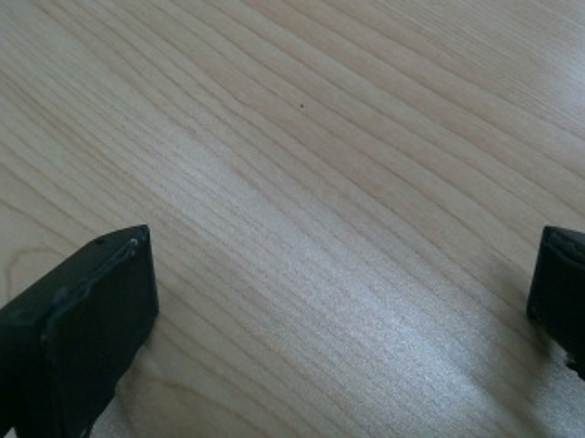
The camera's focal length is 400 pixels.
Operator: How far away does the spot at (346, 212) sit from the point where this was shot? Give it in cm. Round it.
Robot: about 11 centimeters
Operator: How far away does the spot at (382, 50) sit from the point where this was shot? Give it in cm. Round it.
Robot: about 14 centimeters
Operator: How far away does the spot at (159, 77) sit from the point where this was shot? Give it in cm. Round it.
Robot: about 14 centimeters
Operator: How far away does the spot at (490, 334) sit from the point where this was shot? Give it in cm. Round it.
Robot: about 9 centimeters
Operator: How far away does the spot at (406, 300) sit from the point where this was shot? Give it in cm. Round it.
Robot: about 10 centimeters
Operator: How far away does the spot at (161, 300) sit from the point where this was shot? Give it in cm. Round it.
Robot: about 10 centimeters
